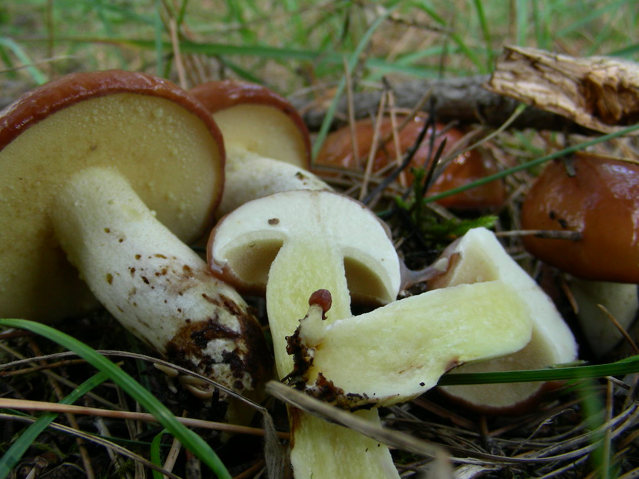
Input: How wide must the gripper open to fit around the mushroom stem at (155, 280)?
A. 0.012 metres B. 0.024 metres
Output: B. 0.024 metres
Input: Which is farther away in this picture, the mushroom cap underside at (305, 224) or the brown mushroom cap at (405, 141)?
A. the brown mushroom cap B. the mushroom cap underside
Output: A. the brown mushroom cap
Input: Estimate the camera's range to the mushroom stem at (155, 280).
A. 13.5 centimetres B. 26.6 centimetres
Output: A. 13.5 centimetres
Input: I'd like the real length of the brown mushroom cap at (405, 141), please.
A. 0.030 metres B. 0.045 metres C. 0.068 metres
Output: C. 0.068 metres
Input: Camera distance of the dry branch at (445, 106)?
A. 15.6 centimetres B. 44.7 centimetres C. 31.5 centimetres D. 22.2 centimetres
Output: D. 22.2 centimetres
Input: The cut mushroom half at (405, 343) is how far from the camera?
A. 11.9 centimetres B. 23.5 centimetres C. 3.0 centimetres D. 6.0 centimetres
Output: A. 11.9 centimetres
